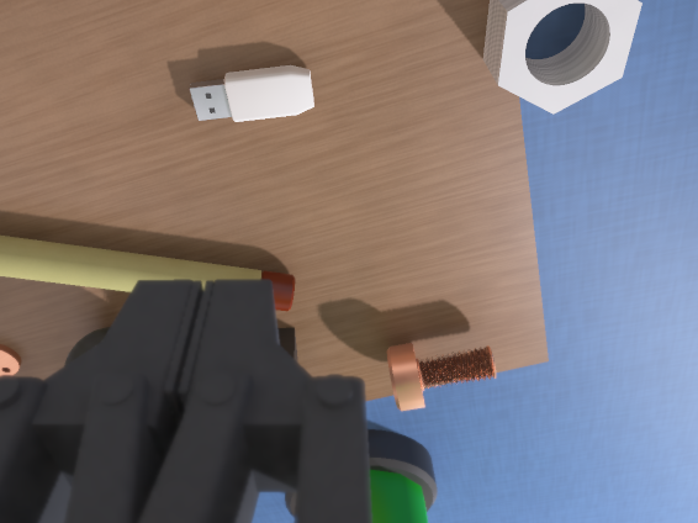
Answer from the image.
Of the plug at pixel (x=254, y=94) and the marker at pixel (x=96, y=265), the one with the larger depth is the marker.
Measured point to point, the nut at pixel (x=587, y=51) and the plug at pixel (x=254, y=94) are 10.7 cm apart.
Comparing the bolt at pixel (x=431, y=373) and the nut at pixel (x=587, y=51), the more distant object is the bolt.
